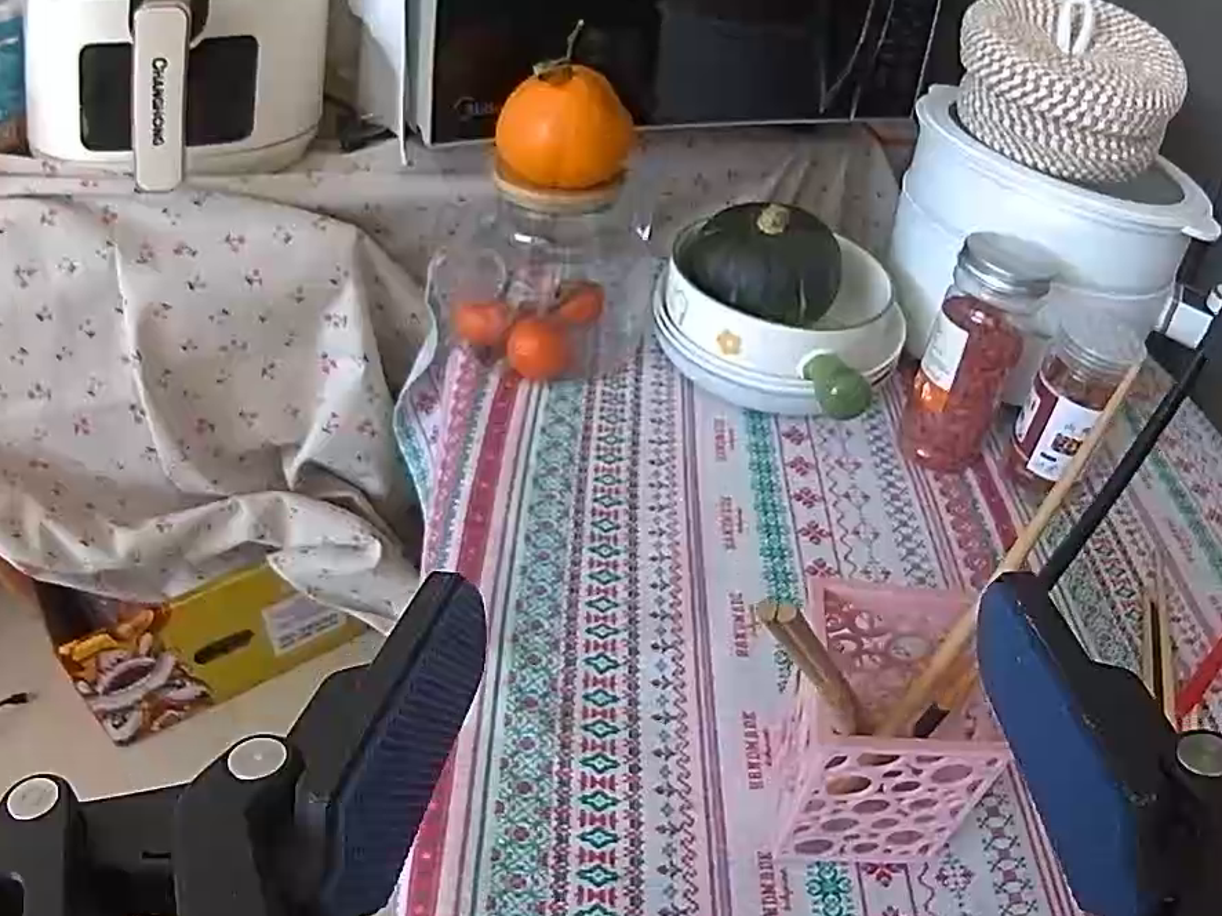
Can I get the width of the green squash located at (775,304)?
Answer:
4.0 inches
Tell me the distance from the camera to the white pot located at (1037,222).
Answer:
20.7 inches
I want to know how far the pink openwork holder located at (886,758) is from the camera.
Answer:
10.4 inches
